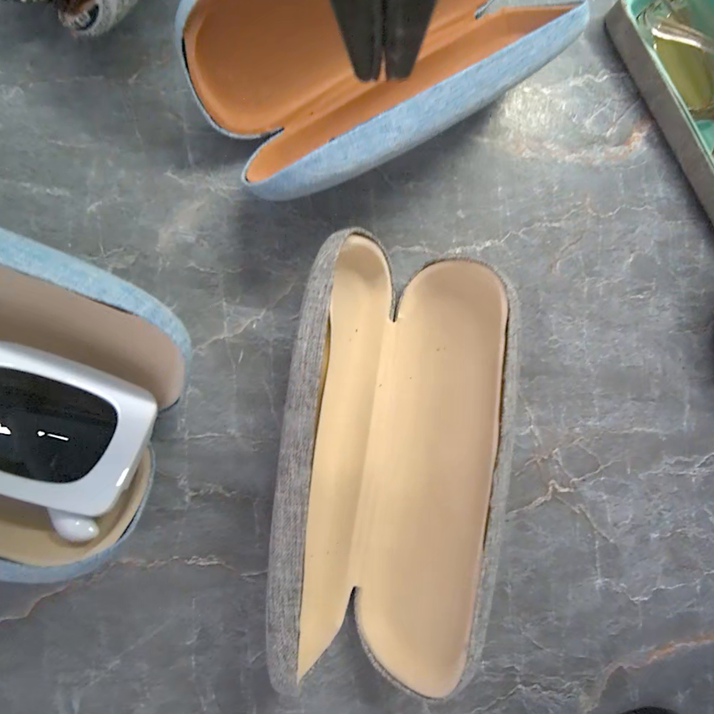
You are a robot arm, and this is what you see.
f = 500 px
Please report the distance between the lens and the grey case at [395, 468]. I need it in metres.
Approx. 0.215 metres.
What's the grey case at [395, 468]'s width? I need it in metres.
Approx. 0.083 metres.
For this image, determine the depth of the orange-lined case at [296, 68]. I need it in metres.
Approx. 0.208 metres.
